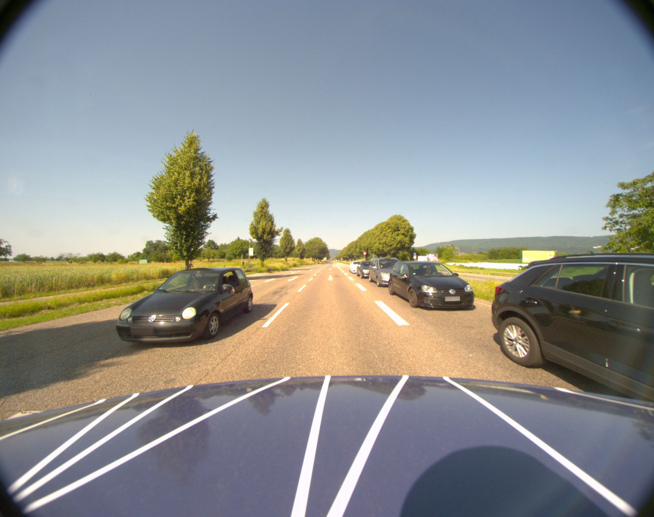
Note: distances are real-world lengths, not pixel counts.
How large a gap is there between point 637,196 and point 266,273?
126 ft

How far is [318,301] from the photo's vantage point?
9.42m

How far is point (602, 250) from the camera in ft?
74.3

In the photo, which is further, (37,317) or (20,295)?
(20,295)

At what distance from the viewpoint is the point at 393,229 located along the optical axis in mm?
75214

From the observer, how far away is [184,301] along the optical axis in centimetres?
488

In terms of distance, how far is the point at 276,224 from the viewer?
36.3 metres

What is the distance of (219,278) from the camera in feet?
18.5

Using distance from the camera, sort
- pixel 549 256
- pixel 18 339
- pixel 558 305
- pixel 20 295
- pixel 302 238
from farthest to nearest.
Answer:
1. pixel 302 238
2. pixel 549 256
3. pixel 20 295
4. pixel 18 339
5. pixel 558 305

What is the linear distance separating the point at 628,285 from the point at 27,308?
15.2 meters

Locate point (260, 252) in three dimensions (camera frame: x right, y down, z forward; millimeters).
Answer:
(-10860, -1402, 36590)

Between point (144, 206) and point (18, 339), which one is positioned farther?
point (144, 206)

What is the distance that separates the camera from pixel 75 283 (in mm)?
14529

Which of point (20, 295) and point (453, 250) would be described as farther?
point (453, 250)

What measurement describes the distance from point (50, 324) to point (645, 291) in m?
12.2

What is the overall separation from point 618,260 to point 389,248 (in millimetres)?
53499

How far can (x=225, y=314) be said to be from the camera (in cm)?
536

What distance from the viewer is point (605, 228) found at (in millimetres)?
23079

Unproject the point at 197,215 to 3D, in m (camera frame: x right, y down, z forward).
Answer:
(-9.48, -3.29, 16.65)

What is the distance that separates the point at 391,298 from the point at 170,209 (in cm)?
1523

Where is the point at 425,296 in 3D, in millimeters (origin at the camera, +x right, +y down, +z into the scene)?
(2870, 1033, 6757)

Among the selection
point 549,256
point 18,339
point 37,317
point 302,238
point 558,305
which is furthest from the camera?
point 302,238

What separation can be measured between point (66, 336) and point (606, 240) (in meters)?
36.9
